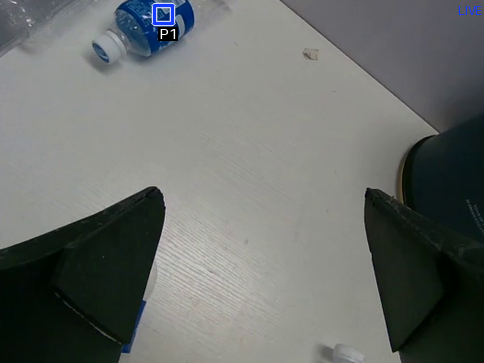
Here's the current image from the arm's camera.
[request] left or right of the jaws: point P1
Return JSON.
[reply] {"result": "left"}
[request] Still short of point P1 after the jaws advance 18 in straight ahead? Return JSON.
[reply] {"result": false}
